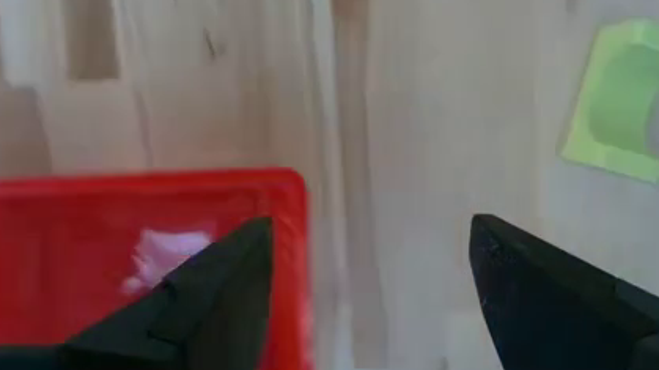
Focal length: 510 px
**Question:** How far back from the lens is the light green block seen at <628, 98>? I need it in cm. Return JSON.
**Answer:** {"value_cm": 22.7}

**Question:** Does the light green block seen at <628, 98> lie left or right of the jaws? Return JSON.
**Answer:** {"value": "right"}

